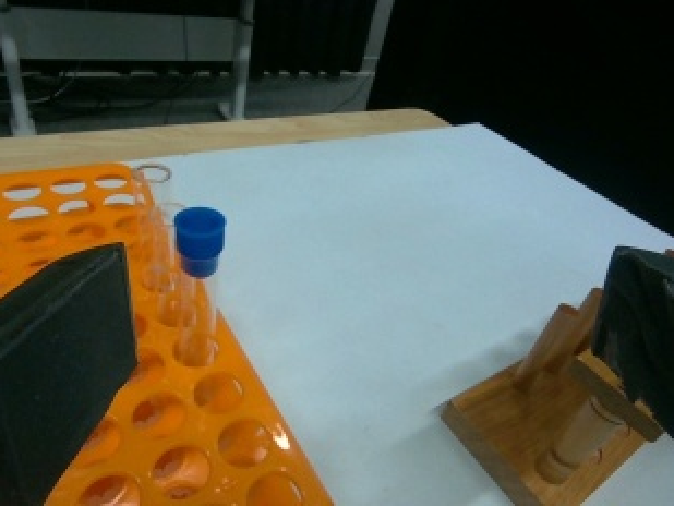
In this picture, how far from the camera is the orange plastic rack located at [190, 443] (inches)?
6.4 inches.
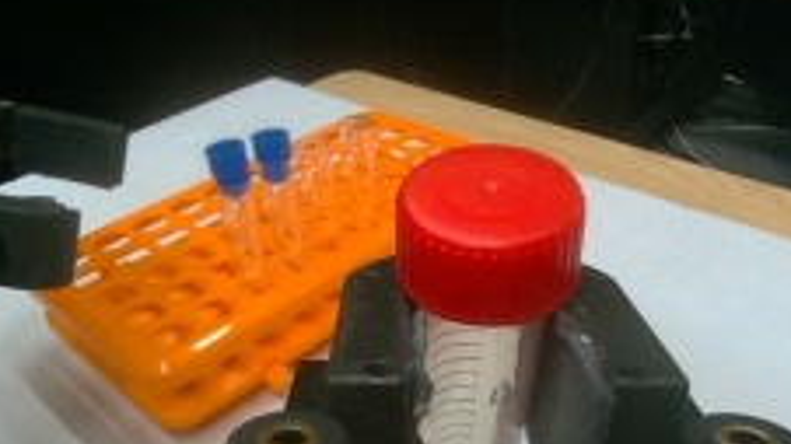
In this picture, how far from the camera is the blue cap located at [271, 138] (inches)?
12.5 inches.
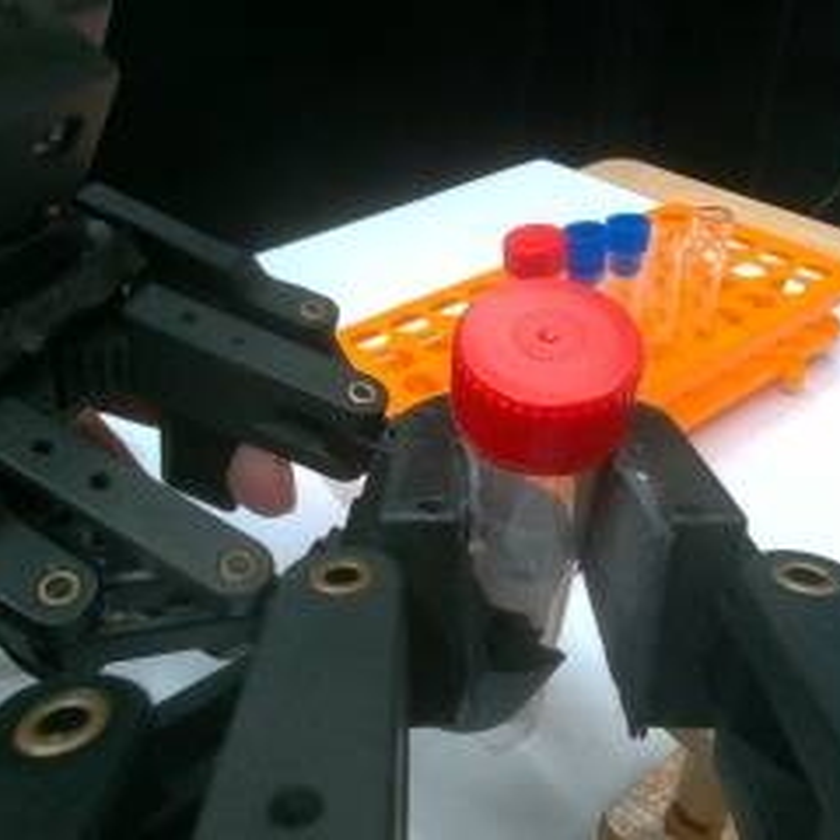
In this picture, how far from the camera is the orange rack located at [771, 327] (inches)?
13.3 inches.
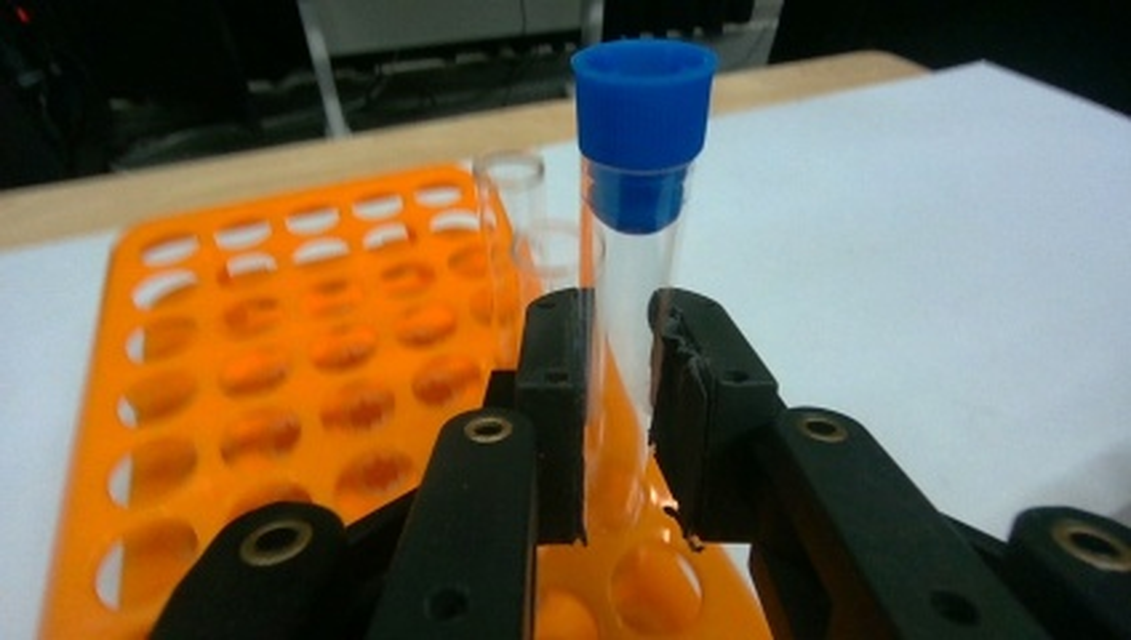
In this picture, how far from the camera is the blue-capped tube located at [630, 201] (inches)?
2.5 inches.
